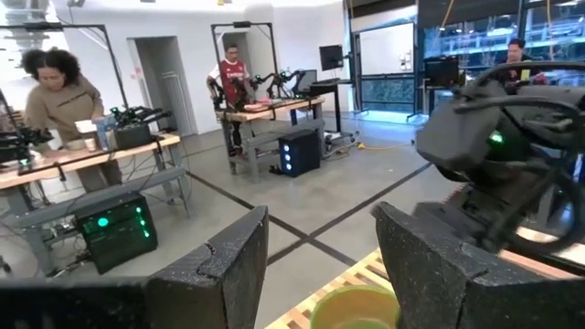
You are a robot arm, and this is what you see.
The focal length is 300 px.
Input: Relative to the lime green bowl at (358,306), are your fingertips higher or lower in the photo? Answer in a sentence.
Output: The fingertips are higher in the photo.
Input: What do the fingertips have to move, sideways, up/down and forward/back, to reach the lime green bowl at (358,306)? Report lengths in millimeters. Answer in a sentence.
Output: Move the gripper 75 mm right, 258 mm down and 214 mm forward.
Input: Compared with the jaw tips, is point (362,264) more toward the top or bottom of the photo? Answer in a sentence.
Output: Point (362,264) is closer to the bottom edge than the jaw tips.
